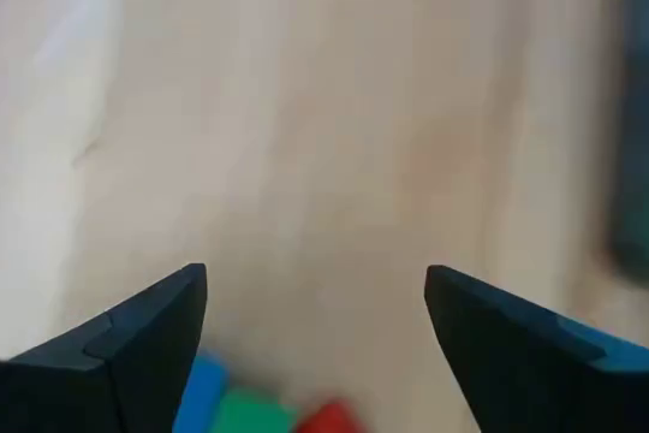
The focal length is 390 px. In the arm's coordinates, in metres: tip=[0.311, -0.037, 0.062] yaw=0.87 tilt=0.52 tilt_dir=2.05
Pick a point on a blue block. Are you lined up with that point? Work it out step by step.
Blue block: pixel (207, 383)
Spot straight below the gripper: (272, 281)
Error right in the picture ~ -0.028 m
Error up in the picture ~ -0.040 m
Picture right, in the arm's axes = (cos(yaw), sin(yaw)) = (cos(0.87), sin(0.87)) = (0.645, 0.764)
Picture up, in the arm's axes = (-sin(yaw), cos(yaw)) = (-0.764, 0.645)
Move = error right * picture right + error up * picture up = -0.028 * (0.645, 0.764) + (-0.040) * (-0.764, 0.645) = (0.013, -0.047) m
Target = tip + move = (0.311, -0.037) + (0.013, -0.047) = (0.324, -0.084) m
Distance to move = sqrt(0.013**2 + (-0.047)**2) = 0.049 m
Lined up (within 0.02 m)? 0.049 >= 0.02, so no
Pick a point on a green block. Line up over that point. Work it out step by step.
Green block: pixel (251, 414)
Spot straight below the gripper: (272, 281)
Error right in the picture ~ -0.010 m
Error up in the picture ~ -0.052 m
Picture right, in the arm's axes = (cos(yaw), sin(yaw)) = (cos(0.87), sin(0.87)) = (0.645, 0.764)
Picture up, in the arm's axes = (-sin(yaw), cos(yaw)) = (-0.764, 0.645)
Move = error right * picture right + error up * picture up = -0.010 * (0.645, 0.764) + (-0.052) * (-0.764, 0.645) = (0.033, -0.041) m
Target = tip + move = (0.311, -0.037) + (0.033, -0.041) = (0.344, -0.078) m
Distance to move = sqrt(0.033**2 + (-0.041)**2) = 0.053 m
Lined up already (within 0.02 m)? 0.053 >= 0.02, so no
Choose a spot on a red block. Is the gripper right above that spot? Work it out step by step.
Red block: pixel (334, 416)
Spot straight below the gripper: (272, 281)
Error right in the picture ~ 0.029 m
Error up in the picture ~ -0.059 m
Picture right, in the arm's axes = (cos(yaw), sin(yaw)) = (cos(0.87), sin(0.87)) = (0.645, 0.764)
Picture up, in the arm's axes = (-sin(yaw), cos(yaw)) = (-0.764, 0.645)
Move = error right * picture right + error up * picture up = 0.029 * (0.645, 0.764) + (-0.059) * (-0.764, 0.645) = (0.064, -0.016) m
Target = tip + move = (0.311, -0.037) + (0.064, -0.016) = (0.375, -0.053) m
Distance to move = sqrt(0.064**2 + (-0.016)**2) = 0.066 m
Lined up (within 0.02 m)? 0.066 >= 0.02, so no
